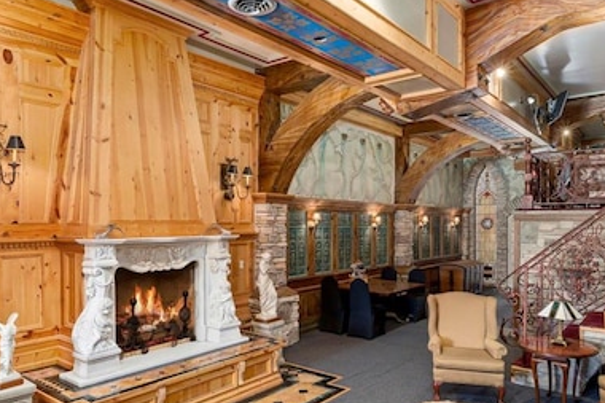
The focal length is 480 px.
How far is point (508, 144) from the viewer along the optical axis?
832 cm

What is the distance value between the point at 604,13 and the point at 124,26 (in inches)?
166

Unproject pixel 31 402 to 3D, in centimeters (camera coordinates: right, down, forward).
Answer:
(-220, 163, 379)

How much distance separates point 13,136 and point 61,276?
1.42 metres

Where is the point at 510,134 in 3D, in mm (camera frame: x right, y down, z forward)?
(3138, -1005, 7258)

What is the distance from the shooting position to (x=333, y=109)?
6.13 m

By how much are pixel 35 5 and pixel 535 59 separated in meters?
5.78

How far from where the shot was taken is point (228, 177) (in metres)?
6.37

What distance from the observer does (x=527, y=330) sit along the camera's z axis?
18.5 feet

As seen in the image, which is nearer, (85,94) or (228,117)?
(85,94)

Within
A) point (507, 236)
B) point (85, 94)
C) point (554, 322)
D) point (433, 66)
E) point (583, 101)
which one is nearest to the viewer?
point (433, 66)

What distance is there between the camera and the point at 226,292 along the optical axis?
17.6ft

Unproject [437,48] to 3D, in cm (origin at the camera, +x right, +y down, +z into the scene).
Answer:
(106, -120, 381)

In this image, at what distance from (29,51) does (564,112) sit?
8089 mm

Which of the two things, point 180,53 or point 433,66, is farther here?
point 180,53

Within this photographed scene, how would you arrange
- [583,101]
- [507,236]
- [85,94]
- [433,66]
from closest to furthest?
1. [433,66]
2. [85,94]
3. [583,101]
4. [507,236]

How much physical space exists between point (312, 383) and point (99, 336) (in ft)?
8.19

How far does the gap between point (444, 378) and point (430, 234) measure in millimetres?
7382

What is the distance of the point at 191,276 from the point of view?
17.8ft

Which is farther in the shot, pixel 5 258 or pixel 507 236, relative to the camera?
pixel 507 236

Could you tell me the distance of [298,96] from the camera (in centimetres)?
767

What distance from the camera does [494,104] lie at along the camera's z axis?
544cm

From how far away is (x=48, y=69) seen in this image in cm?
464
